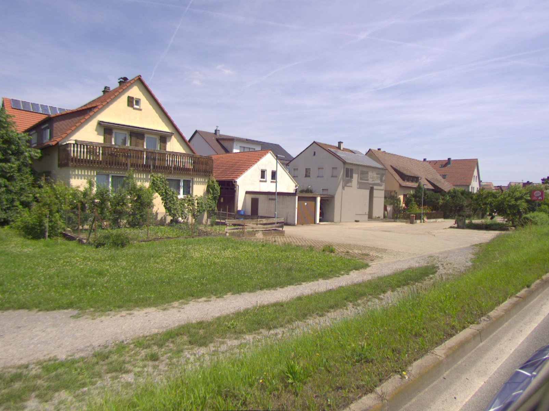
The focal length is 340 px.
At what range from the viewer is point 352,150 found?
165ft

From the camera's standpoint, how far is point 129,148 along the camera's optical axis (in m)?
18.8

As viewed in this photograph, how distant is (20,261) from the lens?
8238 millimetres

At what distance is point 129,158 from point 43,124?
7.48 metres

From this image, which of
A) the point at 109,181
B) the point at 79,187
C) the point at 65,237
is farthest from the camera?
the point at 109,181

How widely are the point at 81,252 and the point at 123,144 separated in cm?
1277

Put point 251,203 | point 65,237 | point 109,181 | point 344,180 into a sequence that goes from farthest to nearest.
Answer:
point 344,180 > point 251,203 > point 109,181 > point 65,237

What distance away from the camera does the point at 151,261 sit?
8.93 meters

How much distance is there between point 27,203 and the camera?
1691 cm

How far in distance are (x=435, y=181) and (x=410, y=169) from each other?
6506mm

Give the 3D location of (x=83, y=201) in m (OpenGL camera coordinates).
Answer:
(-9.24, 0.17, -15.97)

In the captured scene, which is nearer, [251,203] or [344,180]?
[251,203]

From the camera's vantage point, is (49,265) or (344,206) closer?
(49,265)

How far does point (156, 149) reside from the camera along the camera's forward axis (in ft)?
74.7

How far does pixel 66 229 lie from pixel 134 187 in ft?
14.8

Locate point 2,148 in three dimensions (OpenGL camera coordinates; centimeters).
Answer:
(-1444, 293, -1717)

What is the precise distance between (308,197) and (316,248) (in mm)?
14638

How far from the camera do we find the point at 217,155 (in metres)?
38.3

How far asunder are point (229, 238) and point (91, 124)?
11696mm

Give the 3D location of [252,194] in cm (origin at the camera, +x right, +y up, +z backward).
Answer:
(-204, 100, -3043)

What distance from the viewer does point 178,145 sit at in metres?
23.8

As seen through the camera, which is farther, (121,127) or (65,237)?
(121,127)

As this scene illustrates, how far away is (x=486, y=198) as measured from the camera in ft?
97.7
